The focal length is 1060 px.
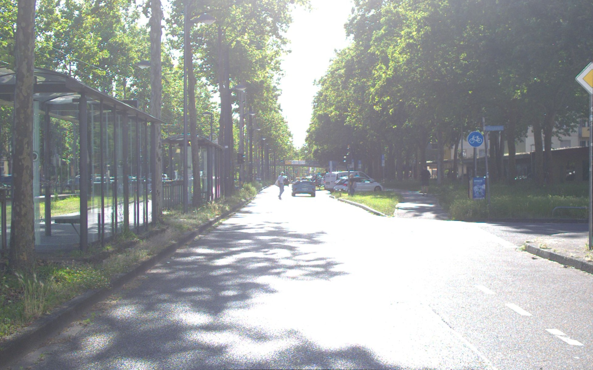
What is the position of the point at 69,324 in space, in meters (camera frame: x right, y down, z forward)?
(-2.15, 1.36, 10.09)

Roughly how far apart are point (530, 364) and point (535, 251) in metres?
12.3

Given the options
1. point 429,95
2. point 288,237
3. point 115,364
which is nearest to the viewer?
point 115,364

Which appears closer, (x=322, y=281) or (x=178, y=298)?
(x=178, y=298)

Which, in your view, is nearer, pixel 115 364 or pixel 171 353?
pixel 115 364

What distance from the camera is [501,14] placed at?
145ft

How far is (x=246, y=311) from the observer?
11.9 metres

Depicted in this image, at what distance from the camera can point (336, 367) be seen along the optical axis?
333 inches

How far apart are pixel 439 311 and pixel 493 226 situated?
1848 cm

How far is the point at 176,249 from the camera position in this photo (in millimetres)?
19132

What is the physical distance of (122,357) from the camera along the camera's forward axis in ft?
29.2

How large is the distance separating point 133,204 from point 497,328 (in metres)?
9.82

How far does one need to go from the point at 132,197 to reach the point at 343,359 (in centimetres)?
1088

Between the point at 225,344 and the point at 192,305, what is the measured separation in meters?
2.80

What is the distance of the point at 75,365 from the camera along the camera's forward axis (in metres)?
8.50

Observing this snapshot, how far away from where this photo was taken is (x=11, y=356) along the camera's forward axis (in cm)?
809

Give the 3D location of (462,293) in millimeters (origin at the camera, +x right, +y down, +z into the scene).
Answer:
(2145, 1431, 13518)

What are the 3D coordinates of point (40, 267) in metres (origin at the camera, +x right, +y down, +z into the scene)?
(-3.03, 1.02, 12.63)

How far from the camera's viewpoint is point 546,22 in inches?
1485

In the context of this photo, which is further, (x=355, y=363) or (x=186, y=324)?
(x=186, y=324)

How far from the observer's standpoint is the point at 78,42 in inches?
2892

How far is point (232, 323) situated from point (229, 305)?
149 centimetres

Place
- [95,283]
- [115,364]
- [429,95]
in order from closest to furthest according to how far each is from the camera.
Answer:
[115,364] < [95,283] < [429,95]
